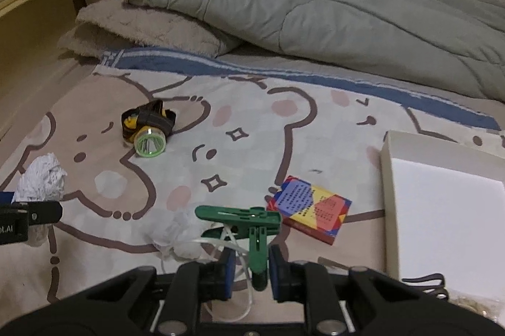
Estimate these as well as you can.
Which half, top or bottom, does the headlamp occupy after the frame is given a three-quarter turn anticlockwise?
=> Top
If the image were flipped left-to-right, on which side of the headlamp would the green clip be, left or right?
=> Left
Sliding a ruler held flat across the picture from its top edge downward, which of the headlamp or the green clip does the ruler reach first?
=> The headlamp
